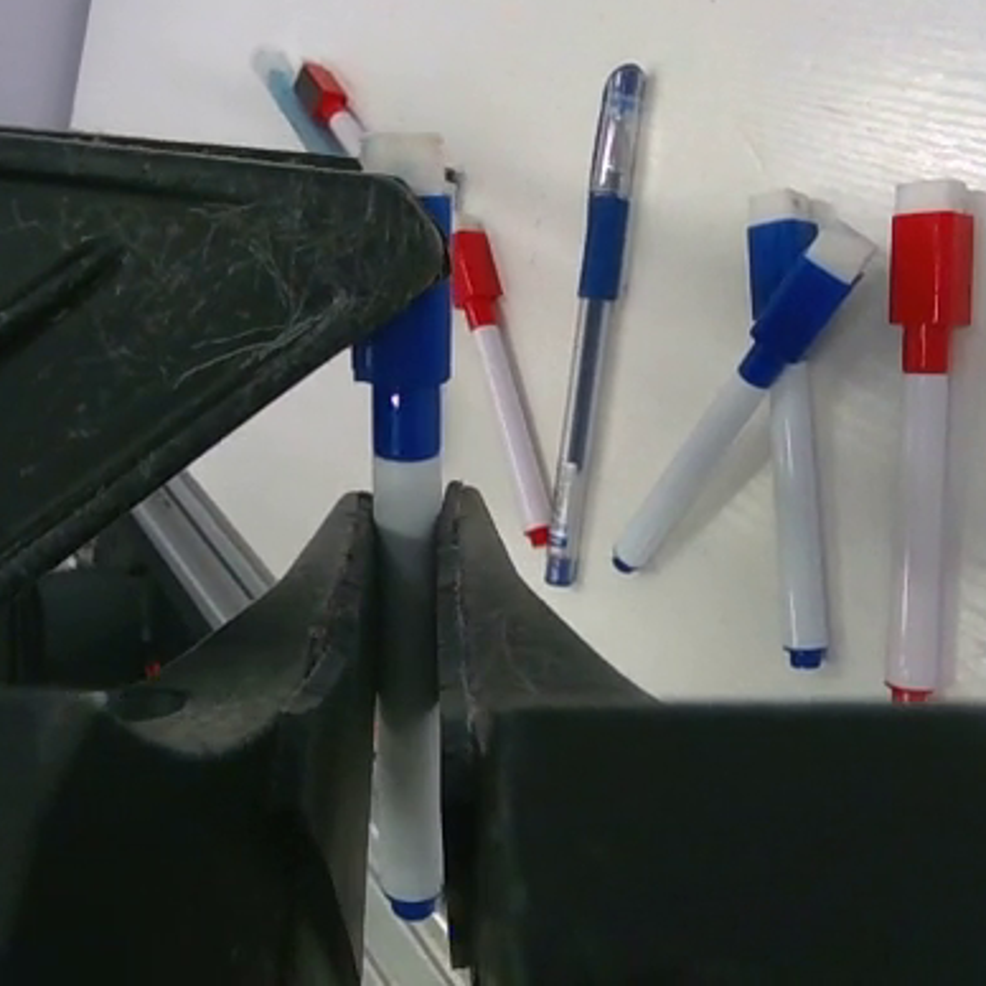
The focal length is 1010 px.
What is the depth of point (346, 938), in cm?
7.2
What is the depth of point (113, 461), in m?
0.112
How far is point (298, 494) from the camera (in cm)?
41.8
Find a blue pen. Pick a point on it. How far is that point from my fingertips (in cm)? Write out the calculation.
Where the fingertips would meet: at (413, 513), depth ≈ 14.9 cm
Blue pen: at (628, 82), depth ≈ 27.4 cm
Forward = object depth - fingertip depth = 27.4 - 14.9 = 12.5 cm
Right of the fingertips ≈ 5.4 cm
Down from the fingertips ≈ -10.1 cm
Distance = √(forward² + right² + down²) = √(12.5² + 5.4² + (-10.1)²) = 17.0 cm
